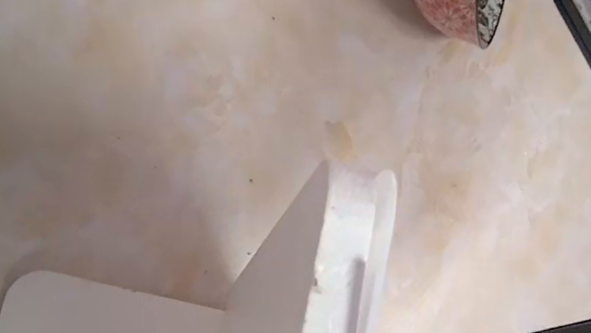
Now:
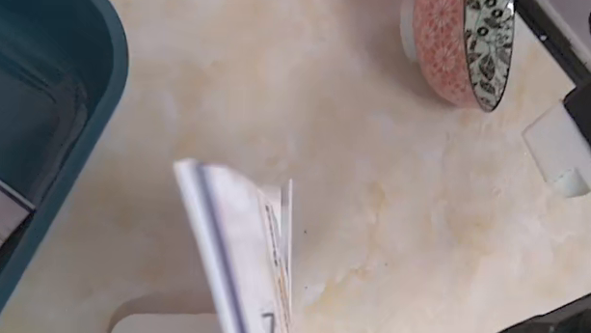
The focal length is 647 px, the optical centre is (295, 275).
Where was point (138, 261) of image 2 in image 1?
[21, 208]
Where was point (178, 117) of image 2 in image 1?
[86, 5]
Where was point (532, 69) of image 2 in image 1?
[523, 2]
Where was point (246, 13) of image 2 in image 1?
out of view
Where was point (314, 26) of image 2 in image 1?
out of view
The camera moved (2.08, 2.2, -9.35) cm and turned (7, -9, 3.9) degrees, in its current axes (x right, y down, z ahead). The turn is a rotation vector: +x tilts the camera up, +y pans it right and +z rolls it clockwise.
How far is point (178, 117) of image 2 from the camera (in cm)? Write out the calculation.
Same point in image 1: (86, 5)
Lens distortion: small, but non-square pixels can throw off triangulation
Estimated depth ≈ 41.3 cm
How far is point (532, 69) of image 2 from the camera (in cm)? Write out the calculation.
Same point in image 1: (523, 2)
Lens distortion: small, but non-square pixels can throw off triangulation
Estimated depth ≈ 51.6 cm
